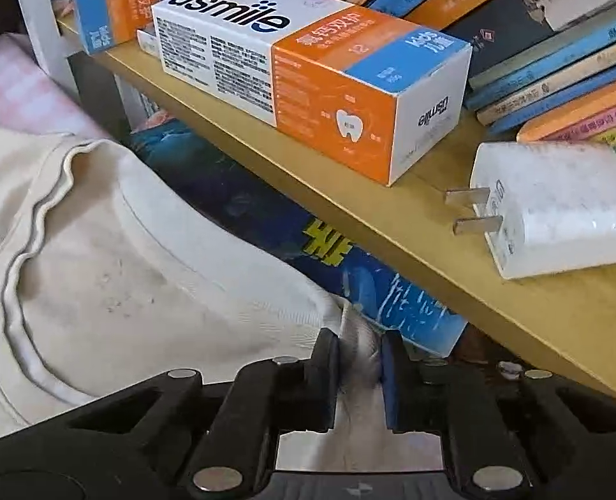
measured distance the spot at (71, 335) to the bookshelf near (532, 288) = 16.0 centimetres
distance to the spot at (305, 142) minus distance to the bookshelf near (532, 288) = 4.4 centimetres
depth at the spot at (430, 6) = 16.6 centimetres
